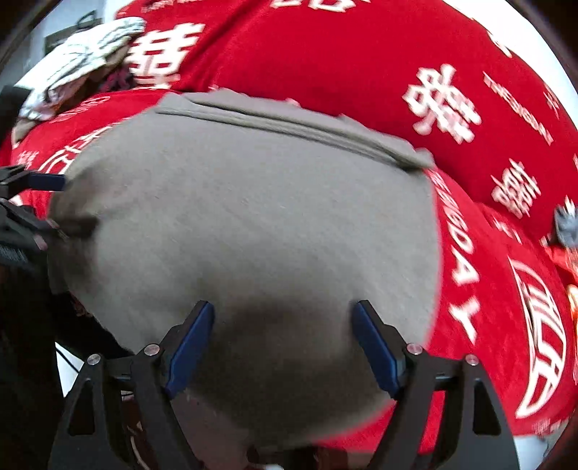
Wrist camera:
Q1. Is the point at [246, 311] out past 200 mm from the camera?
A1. no

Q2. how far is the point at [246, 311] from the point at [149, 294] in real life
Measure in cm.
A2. approx. 5.4 cm

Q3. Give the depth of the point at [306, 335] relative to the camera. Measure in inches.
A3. approx. 4.0 in

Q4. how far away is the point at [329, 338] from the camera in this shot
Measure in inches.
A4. approx. 4.0 in

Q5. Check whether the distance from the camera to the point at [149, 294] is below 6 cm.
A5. no

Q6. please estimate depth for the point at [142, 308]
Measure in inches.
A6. approx. 3.8 in

